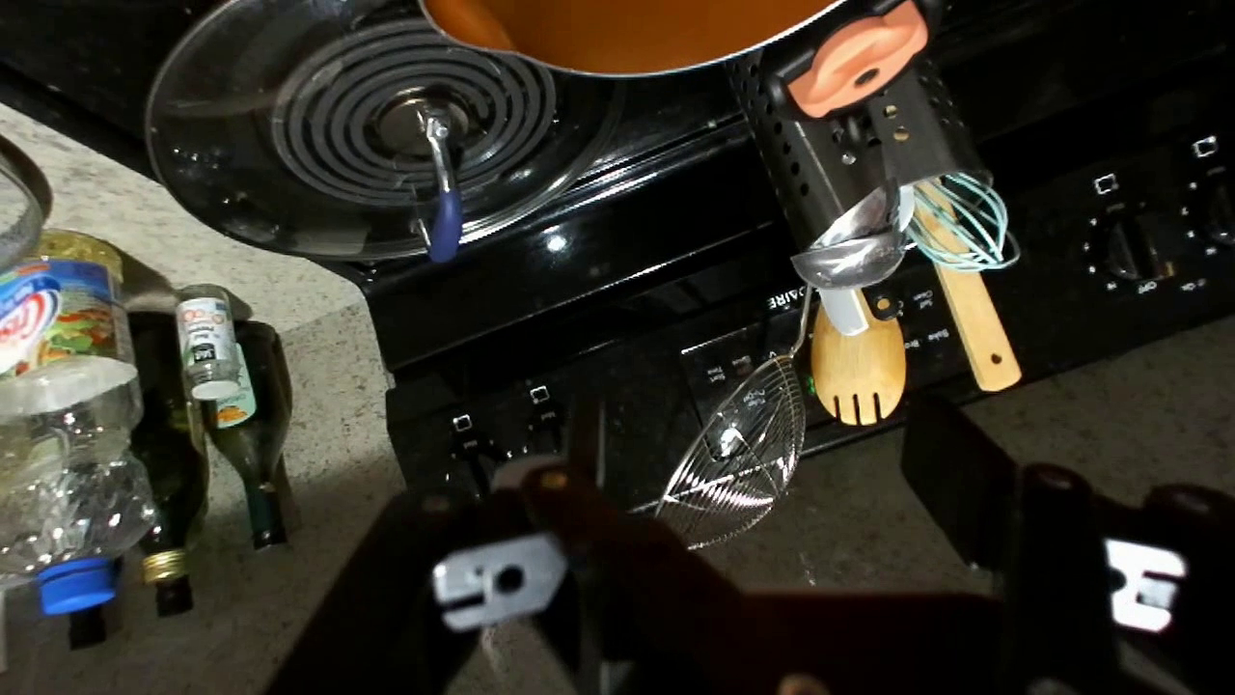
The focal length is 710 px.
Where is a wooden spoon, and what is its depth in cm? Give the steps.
Pixel: (855, 360)
Opposite edges: (811, 362), (905, 362)
Apparent size = 905 - 811 = 94 px
Real size: about 5.9 cm
Depth = focal length * real size / apparent size = 710 * 5.9 / 94 = 44.6 cm
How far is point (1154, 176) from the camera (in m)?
0.536
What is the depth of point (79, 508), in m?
0.489
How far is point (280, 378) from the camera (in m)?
0.789
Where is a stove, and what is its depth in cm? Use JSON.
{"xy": [619, 300], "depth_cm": 63.2}
